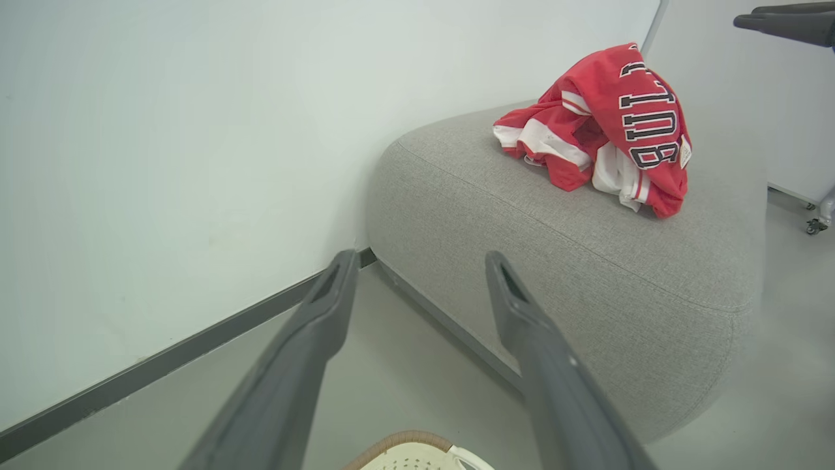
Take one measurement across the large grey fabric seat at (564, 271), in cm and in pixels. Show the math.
Actual size ≈ 51.7 cm
Endpoints: (378, 257), (760, 287)
Size in pixels = √((760 − 378)² + (287 − 257)²) = 383 px
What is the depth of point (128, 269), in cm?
39.3
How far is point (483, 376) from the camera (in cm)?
57.0
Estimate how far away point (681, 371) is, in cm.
31.2
